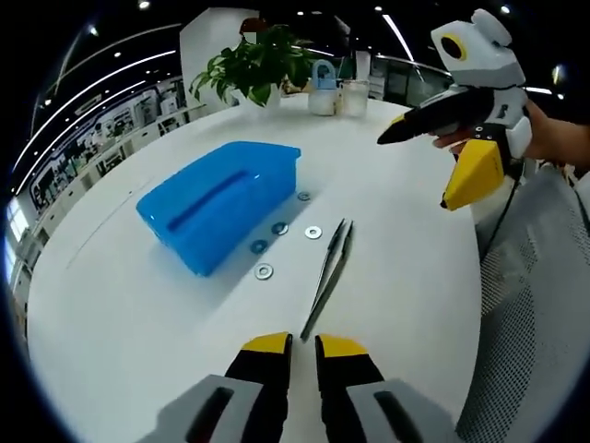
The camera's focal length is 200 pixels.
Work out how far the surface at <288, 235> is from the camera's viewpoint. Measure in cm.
18.8 cm
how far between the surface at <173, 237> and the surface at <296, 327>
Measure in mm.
111 mm
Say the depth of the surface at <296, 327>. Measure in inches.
5.0 in
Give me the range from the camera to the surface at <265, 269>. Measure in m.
0.162 m
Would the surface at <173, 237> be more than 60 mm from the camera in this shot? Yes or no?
yes
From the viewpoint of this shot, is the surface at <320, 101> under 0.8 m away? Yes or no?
yes
